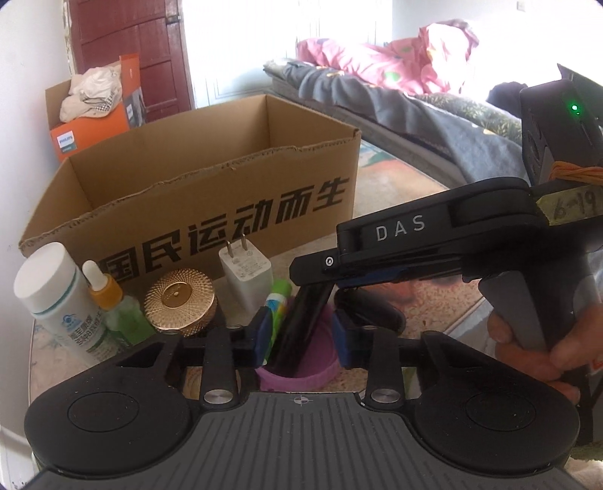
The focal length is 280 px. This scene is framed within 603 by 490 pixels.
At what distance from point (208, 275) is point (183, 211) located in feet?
0.239

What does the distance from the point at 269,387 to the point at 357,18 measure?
249.9cm

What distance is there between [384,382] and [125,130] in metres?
1.344

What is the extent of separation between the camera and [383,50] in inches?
34.13

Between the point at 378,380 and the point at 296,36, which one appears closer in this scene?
the point at 378,380

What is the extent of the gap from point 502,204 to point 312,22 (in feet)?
7.416

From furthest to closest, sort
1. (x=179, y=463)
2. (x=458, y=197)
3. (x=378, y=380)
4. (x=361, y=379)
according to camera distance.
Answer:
(x=361, y=379) → (x=458, y=197) → (x=378, y=380) → (x=179, y=463)

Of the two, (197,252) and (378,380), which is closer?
(378,380)

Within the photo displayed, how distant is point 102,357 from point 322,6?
235.7cm

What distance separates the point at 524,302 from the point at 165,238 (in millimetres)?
234

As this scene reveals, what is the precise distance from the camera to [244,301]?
21.5cm

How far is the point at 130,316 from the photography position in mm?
164

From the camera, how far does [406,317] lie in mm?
218

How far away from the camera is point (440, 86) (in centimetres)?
59.9

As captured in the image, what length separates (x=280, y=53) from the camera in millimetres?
1707

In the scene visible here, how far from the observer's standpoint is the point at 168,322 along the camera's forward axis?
0.558 feet

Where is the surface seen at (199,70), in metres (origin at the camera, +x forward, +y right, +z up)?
(1.571, -0.713, 1.228)

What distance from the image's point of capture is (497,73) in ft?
1.890

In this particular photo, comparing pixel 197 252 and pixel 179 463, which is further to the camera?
pixel 197 252

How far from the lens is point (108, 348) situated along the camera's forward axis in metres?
0.165

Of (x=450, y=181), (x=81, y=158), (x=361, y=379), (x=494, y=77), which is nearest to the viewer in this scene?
(x=361, y=379)

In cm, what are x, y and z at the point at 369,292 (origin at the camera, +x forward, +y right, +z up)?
(22.5, 5.4, -3.6)

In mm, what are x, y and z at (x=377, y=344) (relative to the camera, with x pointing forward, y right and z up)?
(88, 25, -32)
